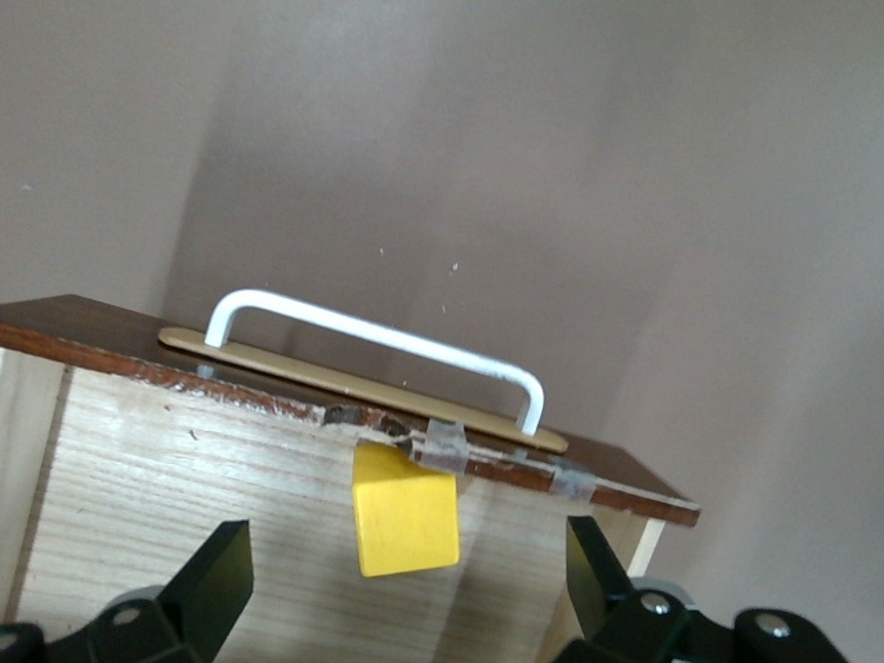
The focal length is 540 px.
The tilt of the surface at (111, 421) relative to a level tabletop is 3 degrees.
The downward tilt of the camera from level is 75 degrees.
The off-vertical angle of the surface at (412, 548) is 88 degrees.
